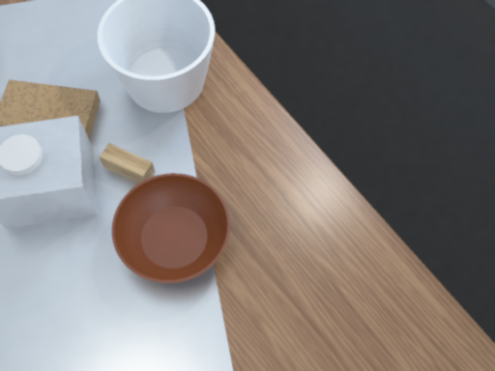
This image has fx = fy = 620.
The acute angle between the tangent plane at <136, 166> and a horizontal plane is 1°.
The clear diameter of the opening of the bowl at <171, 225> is 12.2 cm.
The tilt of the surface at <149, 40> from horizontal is 78°.
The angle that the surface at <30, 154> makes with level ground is 0°.
